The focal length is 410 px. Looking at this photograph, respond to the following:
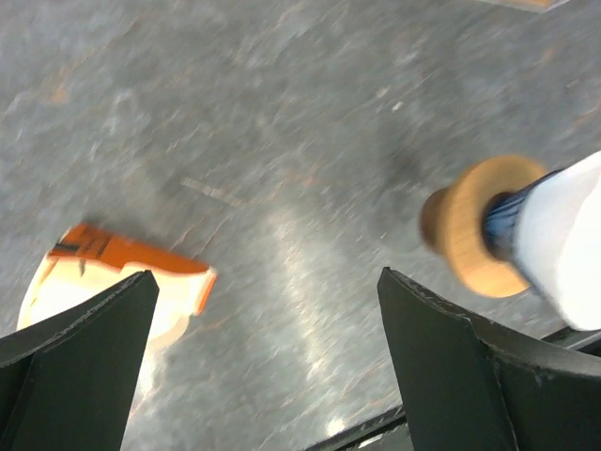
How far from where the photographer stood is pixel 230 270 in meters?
0.421

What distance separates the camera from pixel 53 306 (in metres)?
0.259

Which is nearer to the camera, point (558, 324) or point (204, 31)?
point (204, 31)

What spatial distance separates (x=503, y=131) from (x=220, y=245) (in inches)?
15.00

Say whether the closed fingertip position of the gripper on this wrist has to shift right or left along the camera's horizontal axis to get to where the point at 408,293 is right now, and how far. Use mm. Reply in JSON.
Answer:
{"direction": "right", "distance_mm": 43}

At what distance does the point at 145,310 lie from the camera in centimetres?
13.1

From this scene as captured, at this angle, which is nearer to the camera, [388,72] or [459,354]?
[459,354]

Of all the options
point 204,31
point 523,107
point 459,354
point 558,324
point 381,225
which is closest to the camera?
point 459,354

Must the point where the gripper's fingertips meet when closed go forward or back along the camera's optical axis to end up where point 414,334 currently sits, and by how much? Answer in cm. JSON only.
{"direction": "back", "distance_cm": 3.4}

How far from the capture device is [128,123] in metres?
0.374

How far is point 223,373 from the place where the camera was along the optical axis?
428mm

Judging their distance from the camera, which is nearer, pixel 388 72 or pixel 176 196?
pixel 176 196

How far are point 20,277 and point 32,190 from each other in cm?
8.1

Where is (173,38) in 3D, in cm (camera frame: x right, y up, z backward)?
(-12.3, 18.1, -38.1)

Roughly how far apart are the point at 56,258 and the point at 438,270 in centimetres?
41.7

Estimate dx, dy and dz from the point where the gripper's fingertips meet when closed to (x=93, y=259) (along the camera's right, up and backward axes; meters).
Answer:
(-0.132, -0.005, -0.125)

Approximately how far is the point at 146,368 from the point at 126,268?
16.0 centimetres

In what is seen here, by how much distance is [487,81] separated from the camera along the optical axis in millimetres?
510

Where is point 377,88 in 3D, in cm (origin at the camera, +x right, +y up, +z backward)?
(8.6, 15.3, -46.1)

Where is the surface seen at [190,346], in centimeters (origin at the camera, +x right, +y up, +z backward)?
(-11.5, -12.5, -41.3)

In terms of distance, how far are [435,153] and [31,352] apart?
19.05 inches

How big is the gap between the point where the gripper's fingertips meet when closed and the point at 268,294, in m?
0.295

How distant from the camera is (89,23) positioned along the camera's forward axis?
1.165 ft

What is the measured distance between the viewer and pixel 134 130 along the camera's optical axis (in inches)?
14.82

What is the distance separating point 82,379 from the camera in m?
0.086

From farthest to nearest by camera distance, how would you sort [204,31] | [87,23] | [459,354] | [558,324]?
[558,324] > [204,31] > [87,23] > [459,354]

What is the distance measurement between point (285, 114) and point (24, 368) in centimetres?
38.9
